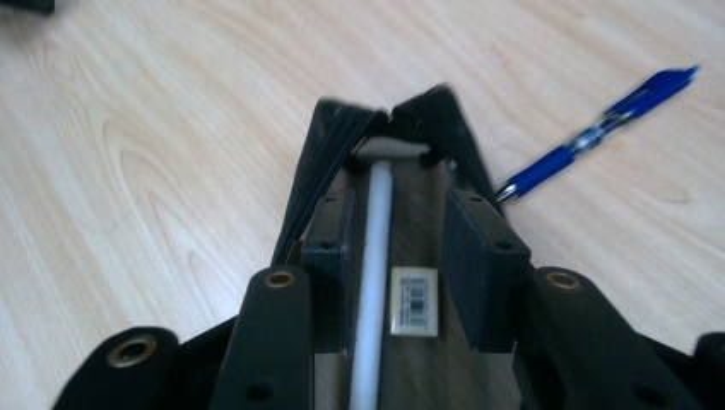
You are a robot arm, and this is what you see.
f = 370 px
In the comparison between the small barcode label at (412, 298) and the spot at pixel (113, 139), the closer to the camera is the small barcode label at (412, 298).
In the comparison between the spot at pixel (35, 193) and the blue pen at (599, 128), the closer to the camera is the blue pen at (599, 128).
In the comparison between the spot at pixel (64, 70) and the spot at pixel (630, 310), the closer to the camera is the spot at pixel (630, 310).
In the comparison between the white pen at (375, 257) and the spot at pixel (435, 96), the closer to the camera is the spot at pixel (435, 96).
